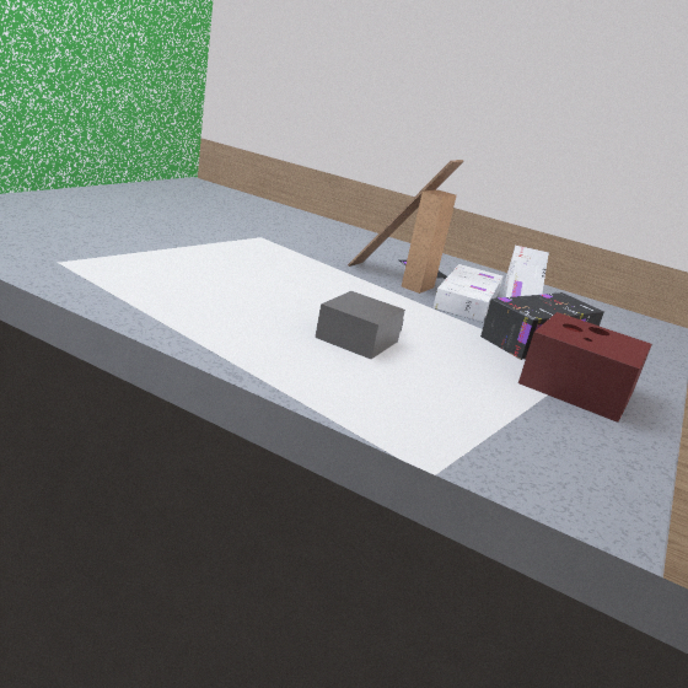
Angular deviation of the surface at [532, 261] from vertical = 48°
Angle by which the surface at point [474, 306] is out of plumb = 1°
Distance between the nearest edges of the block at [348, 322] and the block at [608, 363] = 146 mm
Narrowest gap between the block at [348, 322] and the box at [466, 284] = 155 mm
